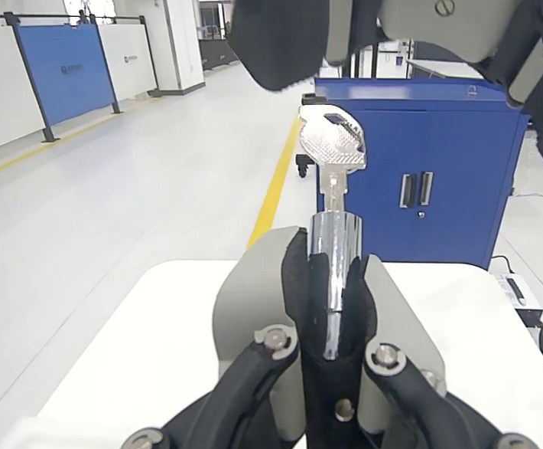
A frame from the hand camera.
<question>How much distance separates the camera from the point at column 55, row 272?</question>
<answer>Approx. 1.84 m.</answer>
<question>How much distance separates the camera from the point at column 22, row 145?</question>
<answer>Approx. 3.97 m.</answer>
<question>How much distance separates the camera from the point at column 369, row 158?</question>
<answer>Approx. 1.08 m.</answer>
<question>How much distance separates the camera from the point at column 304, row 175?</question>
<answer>Approx. 2.71 m.</answer>
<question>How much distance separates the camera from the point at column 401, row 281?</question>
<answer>Approx. 0.57 m.</answer>
